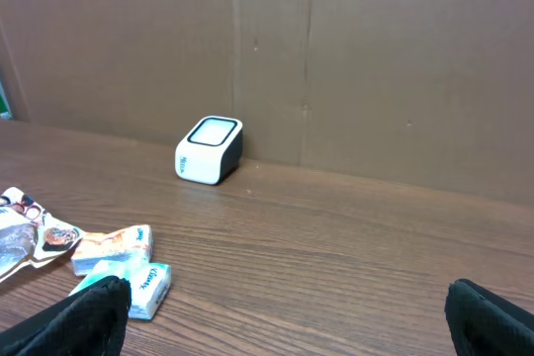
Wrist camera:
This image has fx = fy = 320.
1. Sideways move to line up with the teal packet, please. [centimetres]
15 centimeters to the left, approximately.
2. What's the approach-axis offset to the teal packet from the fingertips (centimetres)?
The teal packet is 17 centimeters ahead.
